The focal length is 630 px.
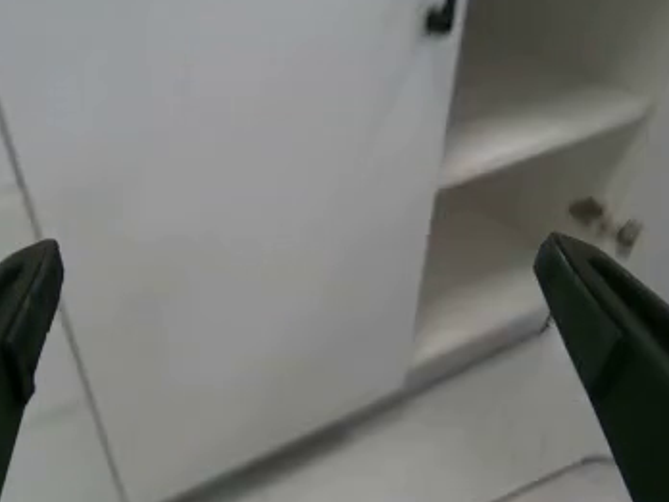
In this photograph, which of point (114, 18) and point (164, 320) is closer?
point (114, 18)

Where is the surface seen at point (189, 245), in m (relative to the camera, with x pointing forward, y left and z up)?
(0.527, 0.123, 0.005)

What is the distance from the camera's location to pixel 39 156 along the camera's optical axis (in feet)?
1.37

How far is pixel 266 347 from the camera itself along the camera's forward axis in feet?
2.12

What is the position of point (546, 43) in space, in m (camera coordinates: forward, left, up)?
(0.945, -0.294, 0.289)

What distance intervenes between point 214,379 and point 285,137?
258mm

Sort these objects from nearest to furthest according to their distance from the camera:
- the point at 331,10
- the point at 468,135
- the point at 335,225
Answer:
1. the point at 331,10
2. the point at 335,225
3. the point at 468,135

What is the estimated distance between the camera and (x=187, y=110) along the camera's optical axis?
0.47 m

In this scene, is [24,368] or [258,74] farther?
[258,74]

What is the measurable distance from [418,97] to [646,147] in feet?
1.44

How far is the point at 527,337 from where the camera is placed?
1.06 meters

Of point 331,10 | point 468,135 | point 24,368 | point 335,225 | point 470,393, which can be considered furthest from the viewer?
point 470,393

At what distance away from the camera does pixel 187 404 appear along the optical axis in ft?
2.05

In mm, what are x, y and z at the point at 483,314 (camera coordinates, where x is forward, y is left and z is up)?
(932, -211, -92)

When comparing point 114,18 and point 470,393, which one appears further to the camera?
point 470,393

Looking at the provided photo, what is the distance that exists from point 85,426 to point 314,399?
27.7cm

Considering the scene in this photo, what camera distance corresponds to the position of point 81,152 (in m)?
0.43

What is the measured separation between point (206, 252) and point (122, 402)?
17.1 cm

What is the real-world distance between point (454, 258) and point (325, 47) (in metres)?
0.56

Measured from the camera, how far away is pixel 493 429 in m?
0.93

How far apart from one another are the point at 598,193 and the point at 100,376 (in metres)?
0.74

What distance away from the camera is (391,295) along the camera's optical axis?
725 millimetres

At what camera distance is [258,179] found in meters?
0.54
